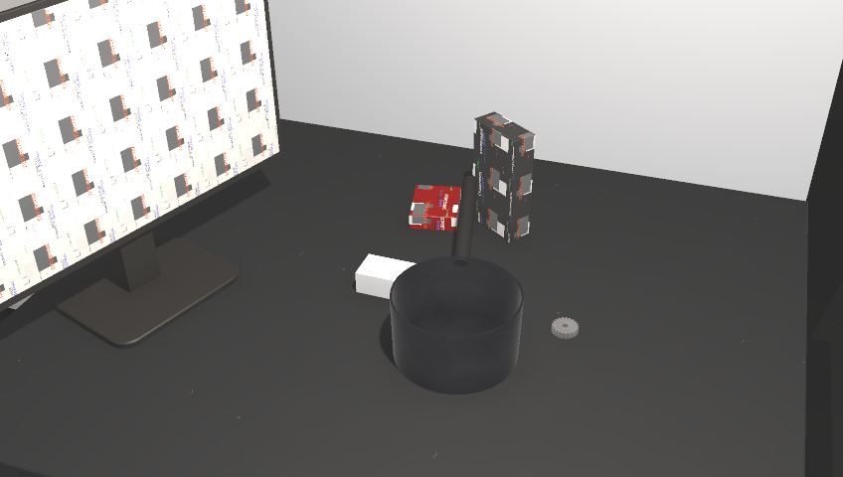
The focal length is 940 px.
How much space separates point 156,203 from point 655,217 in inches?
30.50

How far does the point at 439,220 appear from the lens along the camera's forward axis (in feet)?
4.829

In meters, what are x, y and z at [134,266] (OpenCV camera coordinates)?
(-0.406, 0.040, 1.326)

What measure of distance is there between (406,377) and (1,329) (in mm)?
567

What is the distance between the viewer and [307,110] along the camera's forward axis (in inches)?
76.49

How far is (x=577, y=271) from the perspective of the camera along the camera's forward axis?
1.388 m

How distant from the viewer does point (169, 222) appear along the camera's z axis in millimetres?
1510

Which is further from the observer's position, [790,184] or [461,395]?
[790,184]

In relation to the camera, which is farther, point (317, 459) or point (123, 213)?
point (123, 213)

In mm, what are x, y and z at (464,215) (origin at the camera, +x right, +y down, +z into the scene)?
(61, -33, 1316)

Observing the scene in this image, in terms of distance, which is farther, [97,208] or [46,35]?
[97,208]

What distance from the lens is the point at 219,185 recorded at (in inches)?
54.84

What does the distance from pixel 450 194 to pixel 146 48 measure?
54.2 cm

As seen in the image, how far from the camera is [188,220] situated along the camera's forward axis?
151.5 cm

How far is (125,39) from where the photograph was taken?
117.2 centimetres

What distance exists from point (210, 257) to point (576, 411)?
599 mm

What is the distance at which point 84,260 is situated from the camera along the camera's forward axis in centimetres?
123.7
